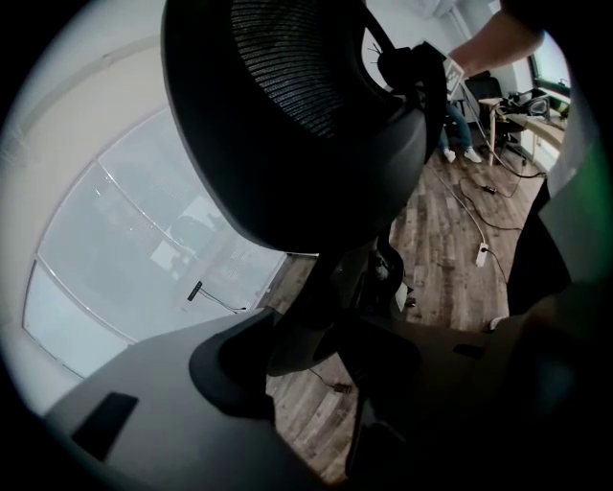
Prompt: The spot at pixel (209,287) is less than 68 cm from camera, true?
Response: No.

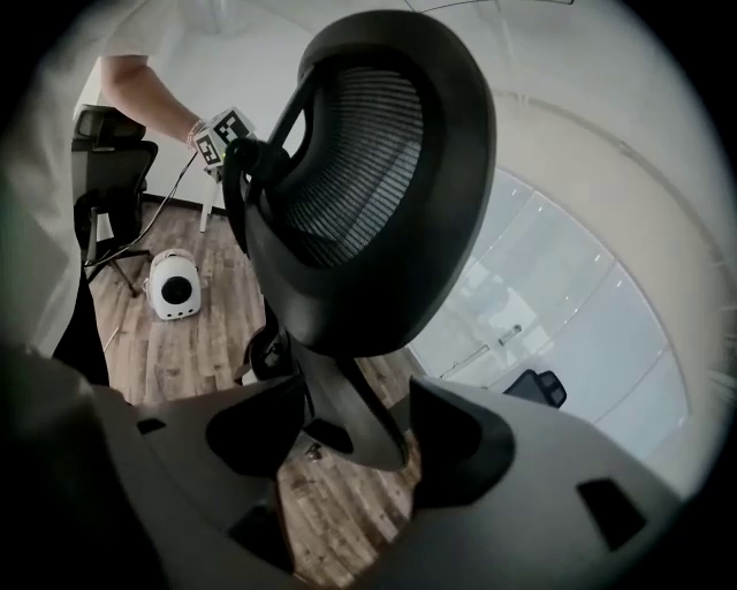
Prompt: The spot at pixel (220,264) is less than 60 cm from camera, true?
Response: No.

